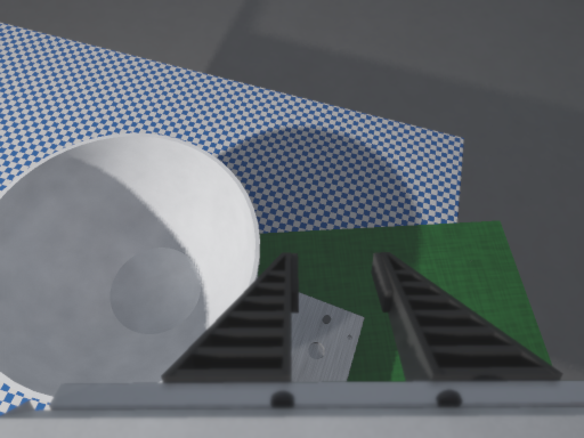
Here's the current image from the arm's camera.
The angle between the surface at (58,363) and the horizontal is 65 deg.
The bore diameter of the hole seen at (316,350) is 1.6 centimetres.
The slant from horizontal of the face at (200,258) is 40 deg.
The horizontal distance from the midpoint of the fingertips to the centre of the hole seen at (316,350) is 2.5 centimetres.
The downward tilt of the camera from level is 64 deg.
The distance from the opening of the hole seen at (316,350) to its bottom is 0.7 centimetres.
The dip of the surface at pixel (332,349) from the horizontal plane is 0 deg.
